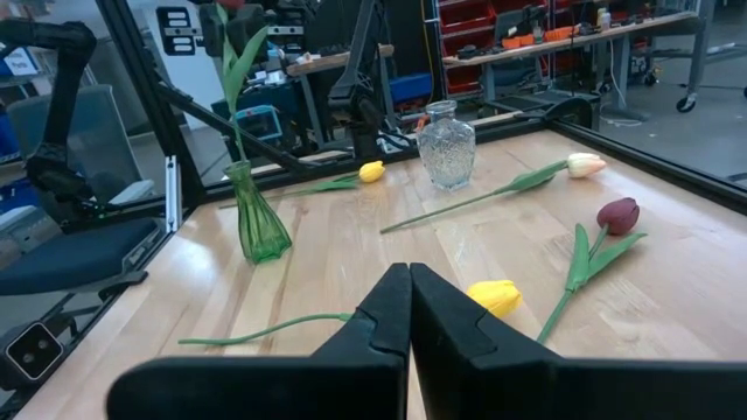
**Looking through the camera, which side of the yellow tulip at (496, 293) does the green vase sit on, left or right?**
Left.

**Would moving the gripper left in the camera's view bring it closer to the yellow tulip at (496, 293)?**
No.

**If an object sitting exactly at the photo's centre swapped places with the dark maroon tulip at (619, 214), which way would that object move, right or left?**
Right.

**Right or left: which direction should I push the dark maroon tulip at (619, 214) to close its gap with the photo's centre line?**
Left.

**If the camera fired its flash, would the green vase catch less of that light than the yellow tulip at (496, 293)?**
Yes.

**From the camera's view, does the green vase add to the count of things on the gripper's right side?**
No.

